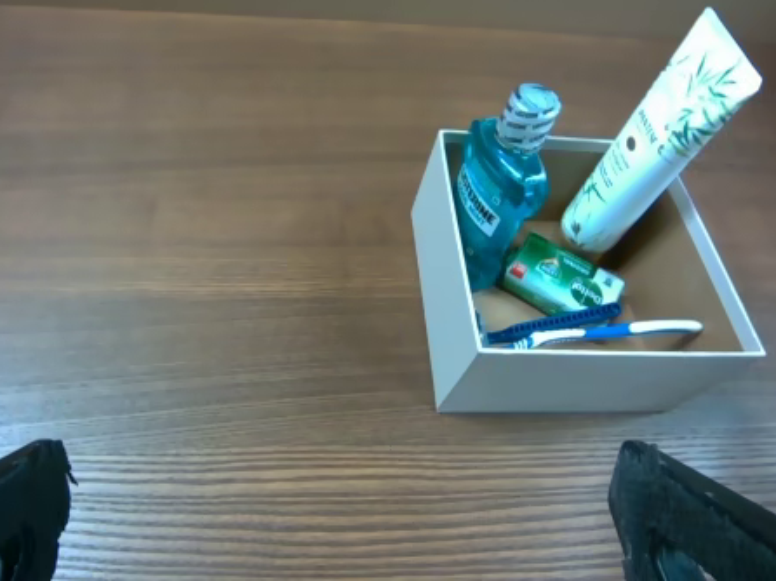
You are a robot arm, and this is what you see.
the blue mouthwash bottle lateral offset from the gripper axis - right 10.4 centimetres
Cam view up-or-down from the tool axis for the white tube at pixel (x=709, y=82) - up
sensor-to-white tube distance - 34.2 centimetres
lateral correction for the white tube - right
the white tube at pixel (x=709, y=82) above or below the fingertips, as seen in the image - above
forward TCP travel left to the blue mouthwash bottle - 28.8 centimetres
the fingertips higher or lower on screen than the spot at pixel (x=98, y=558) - higher
